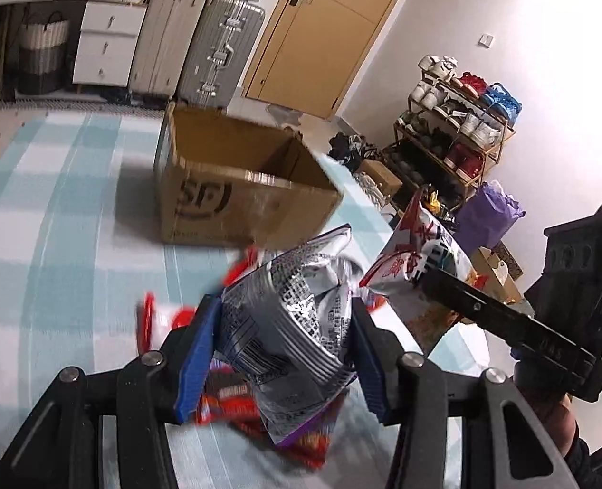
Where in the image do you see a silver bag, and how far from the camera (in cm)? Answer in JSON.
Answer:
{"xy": [290, 318], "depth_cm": 10.2}

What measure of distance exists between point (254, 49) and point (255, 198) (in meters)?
2.47

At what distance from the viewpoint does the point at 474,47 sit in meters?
1.68

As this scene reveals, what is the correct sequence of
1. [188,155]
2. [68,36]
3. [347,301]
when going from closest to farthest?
[347,301]
[188,155]
[68,36]

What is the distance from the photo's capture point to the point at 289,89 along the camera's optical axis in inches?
102.32

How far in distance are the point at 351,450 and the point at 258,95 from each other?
9.326 ft

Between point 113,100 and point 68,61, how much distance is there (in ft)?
1.59

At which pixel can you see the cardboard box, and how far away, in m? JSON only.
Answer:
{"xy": [238, 195], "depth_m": 0.337}

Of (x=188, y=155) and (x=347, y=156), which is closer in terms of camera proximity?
(x=188, y=155)

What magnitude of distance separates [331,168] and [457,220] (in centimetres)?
123.6

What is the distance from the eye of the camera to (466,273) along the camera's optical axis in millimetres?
195

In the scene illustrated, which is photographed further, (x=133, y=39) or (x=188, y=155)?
(x=133, y=39)

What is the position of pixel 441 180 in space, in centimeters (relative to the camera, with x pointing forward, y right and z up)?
(189.1, 101.0, 44.3)

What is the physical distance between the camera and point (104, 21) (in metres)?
1.03

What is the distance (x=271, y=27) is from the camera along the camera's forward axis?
2033mm

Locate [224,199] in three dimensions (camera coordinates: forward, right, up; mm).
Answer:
(333, -89, 53)

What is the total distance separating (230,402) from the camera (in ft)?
0.69

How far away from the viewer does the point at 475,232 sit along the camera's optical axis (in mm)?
1533

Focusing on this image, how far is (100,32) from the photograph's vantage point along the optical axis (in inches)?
42.44
